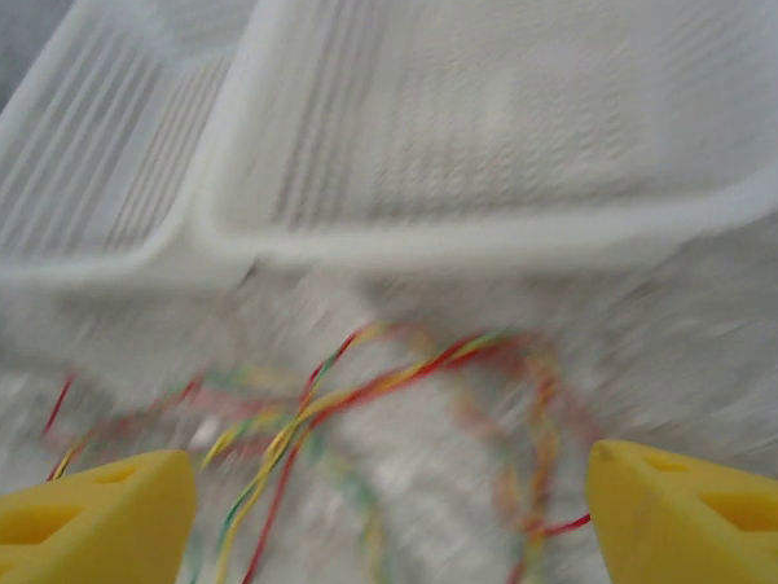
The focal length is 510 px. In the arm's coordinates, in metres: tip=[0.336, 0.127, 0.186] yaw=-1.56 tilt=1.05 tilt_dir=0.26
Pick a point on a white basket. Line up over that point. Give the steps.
White basket: at (214, 121)
Going straight down, the gripper lands at: (536, 538)
Gap right in the picture ≈ -0.130 m
Gap up in the picture ≈ 0.214 m
Picture right, in the arm's axes = (cos(yaw), sin(yaw)) = (cos(-1.56), sin(-1.56)) = (0.011, -1.000)
Picture up, in the arm's axes = (-sin(yaw), cos(yaw)) = (1.000, 0.011)
Move = gap right × picture right + gap up × picture up = -0.130 × (0.011, -1.000) + 0.214 × (1.000, 0.011) = (0.213, 0.132) m
Target = tip + move = (0.336, 0.127) + (0.213, 0.132) = (0.549, 0.259) m
Length of the move = √(0.213² + 0.132²) = 0.251 m
Already lined up (within 0.02 m)? 0.251 ≥ 0.02, so no
